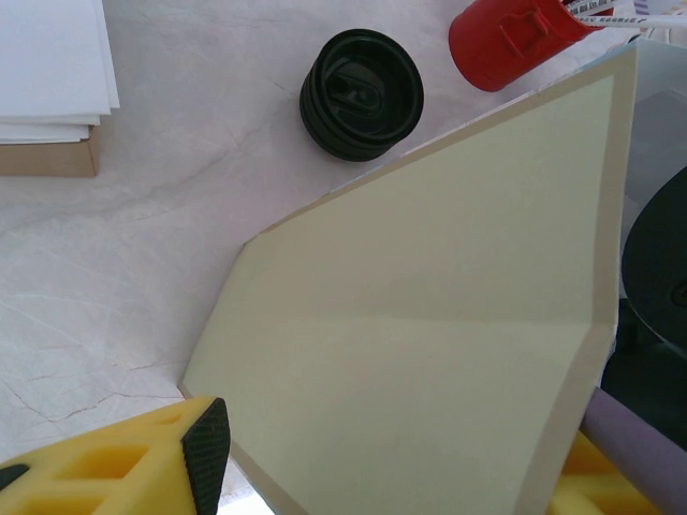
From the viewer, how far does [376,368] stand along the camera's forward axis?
9.1 cm

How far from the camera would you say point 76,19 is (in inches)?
8.96

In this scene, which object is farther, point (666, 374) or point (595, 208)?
point (666, 374)

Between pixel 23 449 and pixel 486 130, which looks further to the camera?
pixel 23 449

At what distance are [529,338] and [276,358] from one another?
0.09 m

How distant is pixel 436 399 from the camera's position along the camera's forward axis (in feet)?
0.24

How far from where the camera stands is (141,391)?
0.27 metres

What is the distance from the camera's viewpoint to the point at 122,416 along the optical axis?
264mm

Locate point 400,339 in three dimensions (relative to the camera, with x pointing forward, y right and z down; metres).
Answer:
(0.088, 0.013, 0.017)

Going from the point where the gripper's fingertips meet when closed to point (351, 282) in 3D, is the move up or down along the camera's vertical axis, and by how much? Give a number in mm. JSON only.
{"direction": "up", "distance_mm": 28}

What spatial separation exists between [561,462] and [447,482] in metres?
0.02

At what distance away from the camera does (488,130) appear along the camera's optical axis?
94 mm

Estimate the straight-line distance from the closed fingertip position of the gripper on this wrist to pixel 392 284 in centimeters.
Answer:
3.2

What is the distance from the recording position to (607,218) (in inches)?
2.42

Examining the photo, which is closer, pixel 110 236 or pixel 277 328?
pixel 277 328

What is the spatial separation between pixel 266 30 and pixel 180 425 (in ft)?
1.15

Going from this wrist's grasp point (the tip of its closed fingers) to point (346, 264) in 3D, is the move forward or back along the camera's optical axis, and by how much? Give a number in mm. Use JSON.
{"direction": "forward", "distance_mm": 35}

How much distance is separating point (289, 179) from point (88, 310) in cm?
16.9

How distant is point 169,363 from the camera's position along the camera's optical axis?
0.28 meters

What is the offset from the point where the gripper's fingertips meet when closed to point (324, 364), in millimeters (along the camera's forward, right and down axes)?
(18, -4, -8)

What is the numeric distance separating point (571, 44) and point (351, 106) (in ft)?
0.71

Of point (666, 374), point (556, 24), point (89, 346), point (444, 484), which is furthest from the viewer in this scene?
point (556, 24)

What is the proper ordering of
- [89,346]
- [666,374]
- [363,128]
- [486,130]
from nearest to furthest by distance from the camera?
[486,130], [666,374], [89,346], [363,128]

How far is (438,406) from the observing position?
71mm

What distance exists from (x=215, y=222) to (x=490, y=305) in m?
0.26

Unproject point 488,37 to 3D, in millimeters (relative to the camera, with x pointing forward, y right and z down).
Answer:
(397, 144, -211)

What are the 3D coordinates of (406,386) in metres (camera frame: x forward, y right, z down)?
(0.080, 0.013, 0.024)
